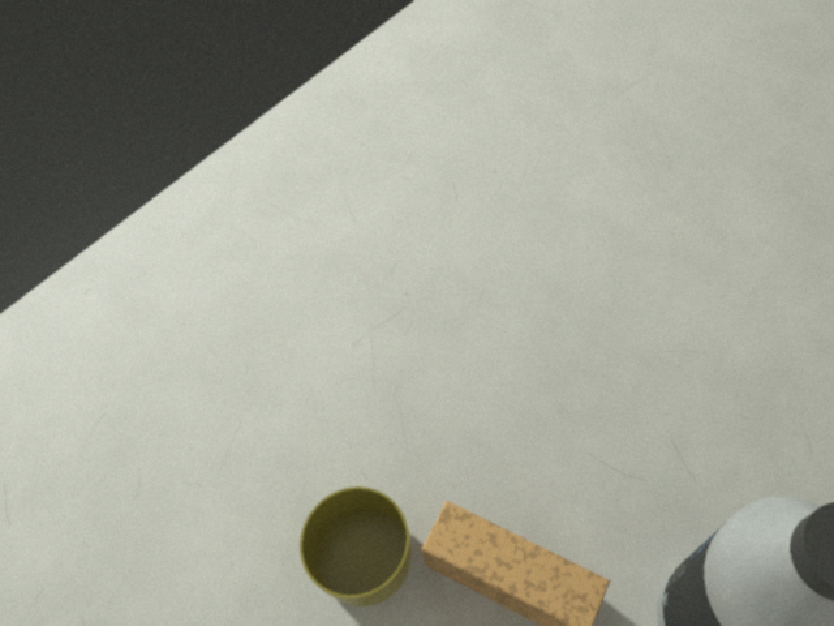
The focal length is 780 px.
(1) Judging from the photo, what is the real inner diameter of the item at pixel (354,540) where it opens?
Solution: 5.1 cm
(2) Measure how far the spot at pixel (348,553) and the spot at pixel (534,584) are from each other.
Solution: 10.2 cm
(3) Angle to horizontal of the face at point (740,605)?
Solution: 61 degrees
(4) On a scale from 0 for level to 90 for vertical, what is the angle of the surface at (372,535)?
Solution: 0 degrees
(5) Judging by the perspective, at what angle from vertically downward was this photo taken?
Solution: 30 degrees
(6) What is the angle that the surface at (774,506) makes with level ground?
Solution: 61 degrees
